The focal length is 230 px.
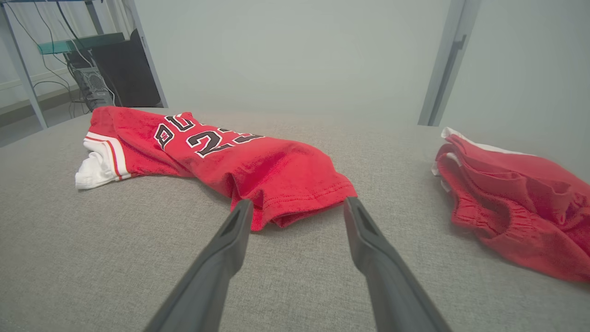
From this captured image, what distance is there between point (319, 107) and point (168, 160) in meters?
0.606

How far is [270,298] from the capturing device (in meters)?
0.181

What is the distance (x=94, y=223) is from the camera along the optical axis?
0.799 feet

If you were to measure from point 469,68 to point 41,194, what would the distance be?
0.940 m

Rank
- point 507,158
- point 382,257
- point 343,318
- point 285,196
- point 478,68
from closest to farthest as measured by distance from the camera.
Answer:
point 382,257, point 343,318, point 285,196, point 507,158, point 478,68

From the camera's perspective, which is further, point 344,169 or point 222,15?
point 222,15

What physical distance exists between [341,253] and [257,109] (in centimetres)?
75.5

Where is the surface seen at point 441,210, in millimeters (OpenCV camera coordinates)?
(158, 27, 241)

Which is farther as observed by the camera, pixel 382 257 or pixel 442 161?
pixel 442 161

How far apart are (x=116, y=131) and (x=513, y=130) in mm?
986

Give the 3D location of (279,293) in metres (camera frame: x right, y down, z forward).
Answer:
(-0.012, 0.087, 0.183)

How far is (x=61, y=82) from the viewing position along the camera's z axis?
1.948 metres

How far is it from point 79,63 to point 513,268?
1.936m

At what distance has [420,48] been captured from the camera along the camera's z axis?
0.614 m

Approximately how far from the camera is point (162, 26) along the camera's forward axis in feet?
2.491

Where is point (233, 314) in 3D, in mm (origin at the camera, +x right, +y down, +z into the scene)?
(-47, 100, 175)

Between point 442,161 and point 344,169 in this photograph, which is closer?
point 442,161

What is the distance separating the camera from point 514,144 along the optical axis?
1.235 ft

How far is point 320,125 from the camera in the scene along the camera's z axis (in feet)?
1.402

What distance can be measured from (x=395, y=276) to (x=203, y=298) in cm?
5.6

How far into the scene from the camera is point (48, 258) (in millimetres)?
218

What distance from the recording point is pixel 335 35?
64.8cm

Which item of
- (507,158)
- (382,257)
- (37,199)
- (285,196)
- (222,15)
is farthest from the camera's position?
(222,15)
